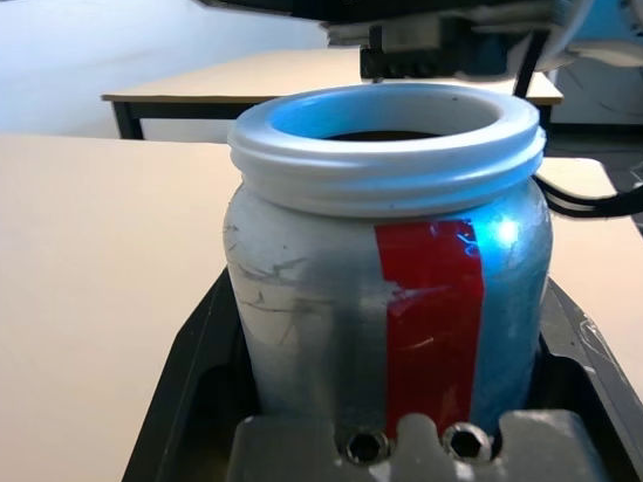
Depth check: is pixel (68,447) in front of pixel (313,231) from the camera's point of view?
No

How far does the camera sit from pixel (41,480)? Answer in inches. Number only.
8.5

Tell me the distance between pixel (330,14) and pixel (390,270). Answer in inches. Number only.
5.0

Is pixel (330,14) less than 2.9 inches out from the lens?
No

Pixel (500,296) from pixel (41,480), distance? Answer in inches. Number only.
9.3

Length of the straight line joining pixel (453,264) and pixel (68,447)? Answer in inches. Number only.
9.5

